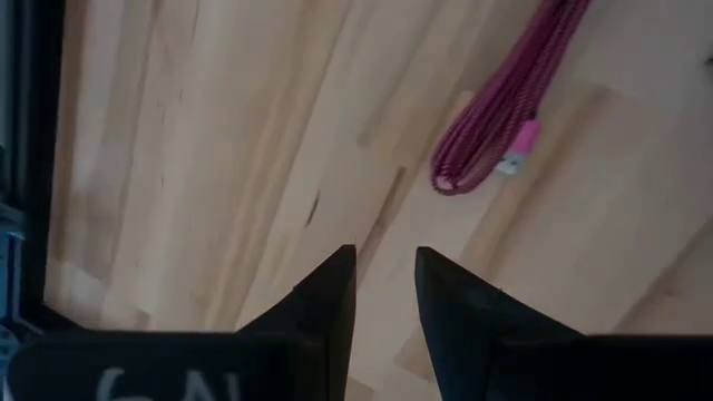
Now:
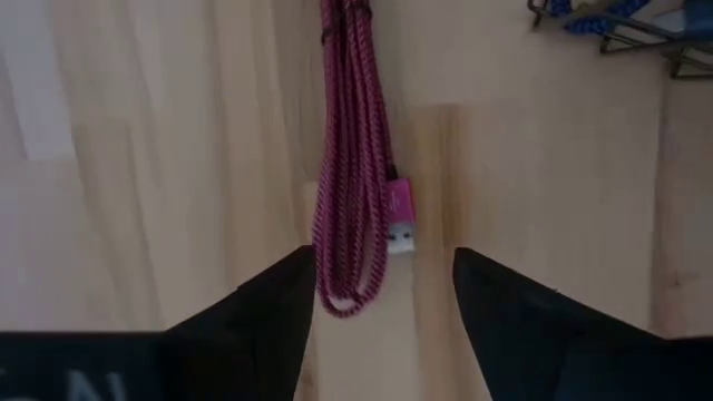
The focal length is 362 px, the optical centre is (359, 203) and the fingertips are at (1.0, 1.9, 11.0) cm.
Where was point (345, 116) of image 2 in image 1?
[527, 59]
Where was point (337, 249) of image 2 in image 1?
[463, 147]
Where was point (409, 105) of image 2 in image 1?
[575, 74]
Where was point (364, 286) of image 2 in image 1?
[464, 182]
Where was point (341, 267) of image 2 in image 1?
[458, 161]
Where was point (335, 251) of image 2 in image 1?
[461, 148]
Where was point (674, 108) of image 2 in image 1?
out of view
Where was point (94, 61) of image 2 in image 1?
out of view
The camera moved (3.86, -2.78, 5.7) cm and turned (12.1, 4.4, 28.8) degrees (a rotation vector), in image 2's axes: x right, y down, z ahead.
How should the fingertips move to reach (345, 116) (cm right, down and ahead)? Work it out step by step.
In image 1: (527, 59)
Lens distortion: small
Without the rotation = (527, 59) rotated by (-12.1, -4.4, -28.8) degrees = (422, 92)
Disparity in x = 422 − 345 = 77 px
Pixels from centre = 422 − 359 = 63 px
Depth = (focal length × move right − pixels from centre × move ahead) ÷ disparity = (362 × 3.86 − 63 × 5.7) ÷ 77 = (1397.32 − 359.1) ÷ 77 = 1038.22 ÷ 77 = 13.5 cm
Right of the camera = (x − centre x) × depth ÷ focal length = (345 − 359) × 13.5 ÷ 362 = -0.5 cm
Down from the camera = (y − centre y) × depth ÷ focal length = (116 − 203) × 13.5 ÷ 362 = -3.2 cm
Offset = (right, down, depth) − fingertips = (-0.5, -3.2, 13.5) − (1.0, 1.9, 11.0) = (-1.5, -5.1, 2.5) cm
Between the fingers? no
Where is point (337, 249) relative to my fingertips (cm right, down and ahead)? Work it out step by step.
In image 1: (463, 147)
Lens distortion: small
Without the rotation = (463, 147) rotated by (-12.1, -4.4, -28.8) degrees = (413, 186)
Disparity in x = 413 − 337 = 76 px
Pixels from centre = 413 − 359 = 54 px
Depth = (focal length × move right − pixels from centre × move ahead) ÷ disparity = (362 × 3.86 − 54 × 5.7) ÷ 76 = (1397.32 − 307.8) ÷ 76 = 1089.52 ÷ 76 = 14.3 cm
Right of the camera = (x − centre x) × depth ÷ focal length = (337 − 359) × 14.3 ÷ 362 = -0.9 cm
Down from the camera = (y − centre y) × depth ÷ focal length = (249 − 203) × 14.3 ÷ 362 = 1.8 cm
Offset = (right, down, depth) − fingertips = (-0.9, 1.8, 14.3) − (1.0, 1.9, 11.0) = (-1.9, -0.1, 3.3) cm
Between the fingers? no
